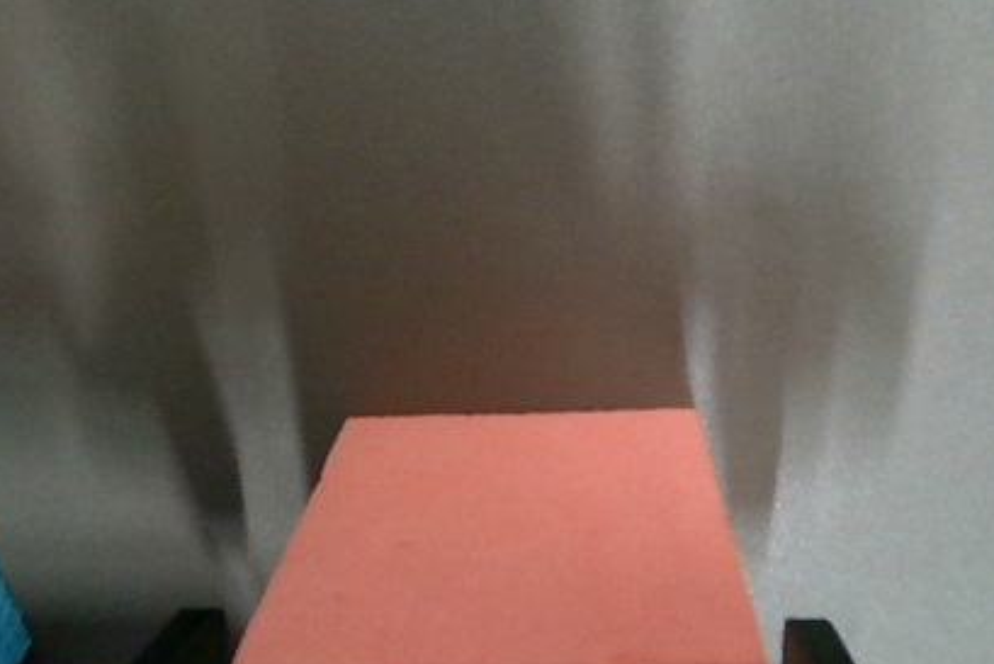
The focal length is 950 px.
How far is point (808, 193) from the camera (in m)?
0.143
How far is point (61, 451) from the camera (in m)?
0.162
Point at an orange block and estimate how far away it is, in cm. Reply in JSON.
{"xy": [504, 655], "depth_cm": 10.3}
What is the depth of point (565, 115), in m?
0.140
